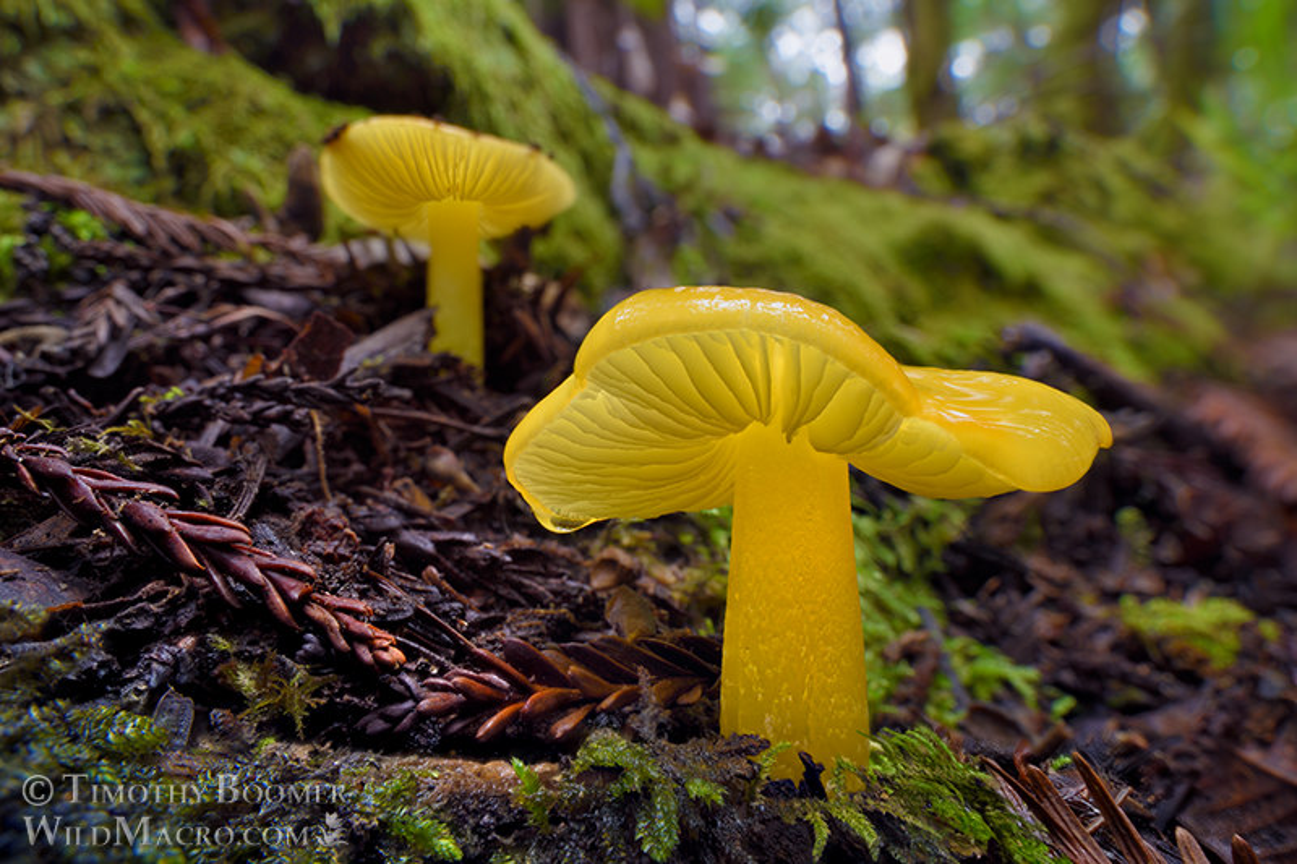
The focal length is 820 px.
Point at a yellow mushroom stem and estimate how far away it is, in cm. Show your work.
Position in the image: (795, 605)
Opposite edges: (779, 430), (798, 777)
Span in pixels = √((798 − 779)² + (777 − 430)²) = 348 px
True span ≈ 3.4 cm
Distance from the camera = focal length × true span / span in pixels = 820 × 3.4 / 348 = 8.0 cm
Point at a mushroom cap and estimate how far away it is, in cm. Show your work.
Position in the image: (787, 384)
Opposite edges: (534, 409), (1103, 419)
Span in pixels = √((1103 − 534)² + (419 − 409)²) = 569 px
True span ≈ 5.0 cm
Distance from the camera = focal length × true span / span in pixels = 820 × 5.0 / 569 = 7.2 cm
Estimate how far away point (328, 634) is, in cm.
6.8
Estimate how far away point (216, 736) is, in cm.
6.4
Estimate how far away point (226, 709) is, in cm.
6.5
